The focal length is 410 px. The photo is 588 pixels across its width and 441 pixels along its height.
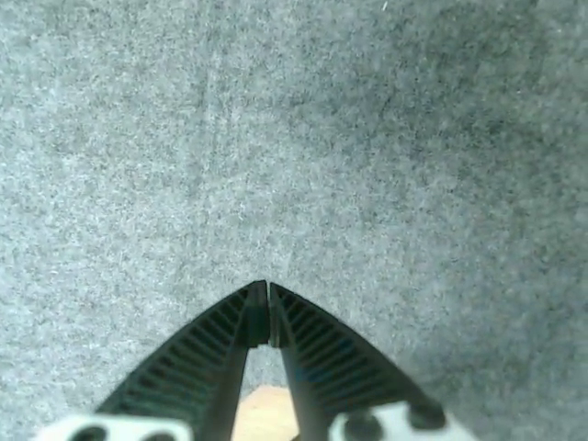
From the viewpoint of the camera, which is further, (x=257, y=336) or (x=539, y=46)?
(x=539, y=46)

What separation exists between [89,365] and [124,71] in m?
0.150

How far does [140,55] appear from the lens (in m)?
0.172

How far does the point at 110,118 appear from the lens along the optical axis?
0.180 meters

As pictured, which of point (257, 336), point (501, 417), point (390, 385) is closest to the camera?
point (390, 385)

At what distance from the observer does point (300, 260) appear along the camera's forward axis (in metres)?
0.198

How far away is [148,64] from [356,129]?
0.299ft

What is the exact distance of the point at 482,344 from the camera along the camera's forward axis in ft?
0.693

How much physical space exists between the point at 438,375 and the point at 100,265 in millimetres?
179

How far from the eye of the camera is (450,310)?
8.09 inches

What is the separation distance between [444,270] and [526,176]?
0.055 m

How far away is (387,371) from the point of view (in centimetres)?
9.1

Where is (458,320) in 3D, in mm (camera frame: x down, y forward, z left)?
(49, 207, -83)

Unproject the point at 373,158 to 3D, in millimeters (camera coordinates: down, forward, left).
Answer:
(-28, 184, -36)

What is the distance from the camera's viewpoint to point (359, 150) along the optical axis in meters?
0.183

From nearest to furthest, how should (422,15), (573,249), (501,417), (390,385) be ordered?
(390,385), (422,15), (573,249), (501,417)

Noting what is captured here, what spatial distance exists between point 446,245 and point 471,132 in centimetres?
5.2

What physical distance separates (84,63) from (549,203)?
0.694 ft

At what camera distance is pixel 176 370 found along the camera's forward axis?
9.1 cm

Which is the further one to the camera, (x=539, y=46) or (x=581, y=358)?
(x=581, y=358)

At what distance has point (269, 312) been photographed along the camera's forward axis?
0.123 m

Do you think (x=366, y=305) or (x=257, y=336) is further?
(x=366, y=305)

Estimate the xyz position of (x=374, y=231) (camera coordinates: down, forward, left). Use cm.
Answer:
(0.5, 19.4, -3.8)
